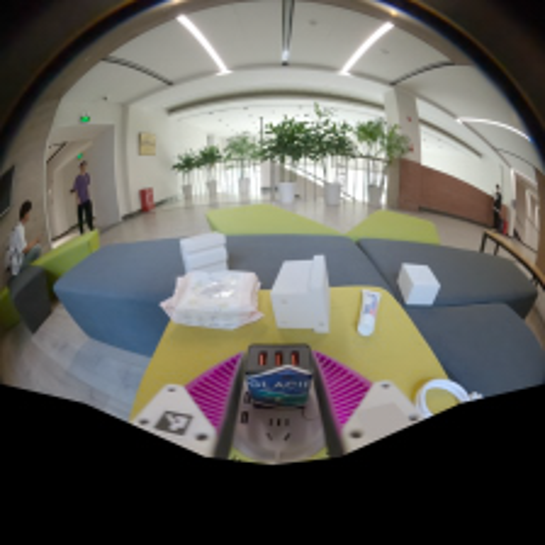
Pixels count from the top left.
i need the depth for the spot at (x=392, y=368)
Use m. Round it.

Maybe 0.22 meters.

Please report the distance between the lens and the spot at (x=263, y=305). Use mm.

Depth: 346 millimeters.

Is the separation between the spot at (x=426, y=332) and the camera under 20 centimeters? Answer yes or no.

No.

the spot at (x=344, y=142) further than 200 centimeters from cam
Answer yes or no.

Yes.

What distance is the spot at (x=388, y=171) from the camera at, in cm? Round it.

The depth is 380 centimeters.

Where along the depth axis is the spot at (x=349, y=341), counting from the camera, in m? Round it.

I'd estimate 0.27 meters.

